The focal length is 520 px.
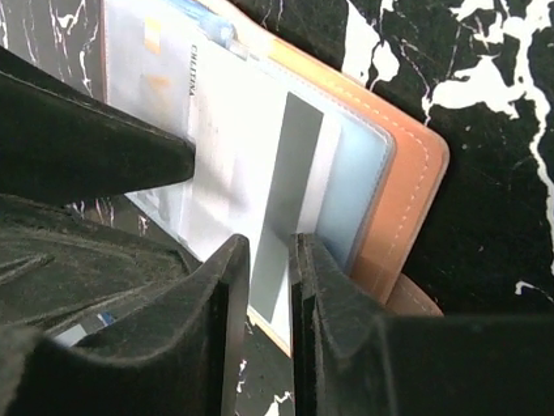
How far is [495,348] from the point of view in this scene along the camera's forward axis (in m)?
0.033

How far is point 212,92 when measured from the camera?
0.160m

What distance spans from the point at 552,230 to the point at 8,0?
0.339 metres

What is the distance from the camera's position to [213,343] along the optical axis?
3.21 inches

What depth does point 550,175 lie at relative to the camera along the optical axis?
0.095m

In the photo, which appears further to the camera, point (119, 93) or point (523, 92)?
point (119, 93)

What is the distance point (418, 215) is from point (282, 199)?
0.045m

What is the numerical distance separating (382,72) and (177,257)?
72 mm

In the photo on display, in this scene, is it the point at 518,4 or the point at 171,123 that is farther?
the point at 171,123

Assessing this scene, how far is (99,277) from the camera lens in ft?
0.452

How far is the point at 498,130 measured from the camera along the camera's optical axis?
10.0 cm

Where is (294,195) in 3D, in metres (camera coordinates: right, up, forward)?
(0.005, 0.004, 0.146)

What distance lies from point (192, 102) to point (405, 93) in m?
0.079

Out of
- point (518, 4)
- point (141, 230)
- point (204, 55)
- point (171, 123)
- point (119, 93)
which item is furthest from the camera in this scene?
point (141, 230)

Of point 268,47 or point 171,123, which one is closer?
point 268,47

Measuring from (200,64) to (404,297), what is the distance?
0.093 metres

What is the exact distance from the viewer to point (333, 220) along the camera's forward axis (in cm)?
13.8

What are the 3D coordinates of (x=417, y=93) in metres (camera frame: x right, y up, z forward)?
(0.031, 0.025, 0.112)

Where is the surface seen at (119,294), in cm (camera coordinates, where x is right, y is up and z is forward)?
(-4.3, -2.4, 14.3)

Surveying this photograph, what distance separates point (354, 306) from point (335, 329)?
0.012 metres

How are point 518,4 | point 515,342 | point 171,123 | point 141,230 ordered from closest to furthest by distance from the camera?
point 515,342
point 518,4
point 171,123
point 141,230

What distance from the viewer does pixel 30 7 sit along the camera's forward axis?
0.954 feet

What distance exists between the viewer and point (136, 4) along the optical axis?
0.176 m
